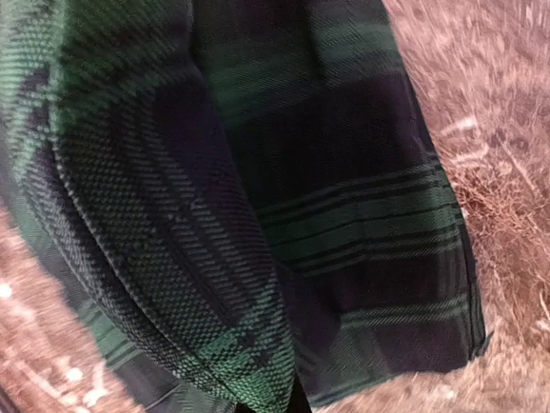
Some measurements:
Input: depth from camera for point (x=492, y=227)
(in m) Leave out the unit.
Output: 0.145
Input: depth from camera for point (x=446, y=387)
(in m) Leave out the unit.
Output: 0.147
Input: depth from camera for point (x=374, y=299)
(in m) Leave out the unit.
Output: 0.141
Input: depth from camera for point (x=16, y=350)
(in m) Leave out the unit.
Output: 0.220
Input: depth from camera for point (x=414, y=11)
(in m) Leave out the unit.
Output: 0.154
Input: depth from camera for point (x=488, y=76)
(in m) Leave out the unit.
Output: 0.145
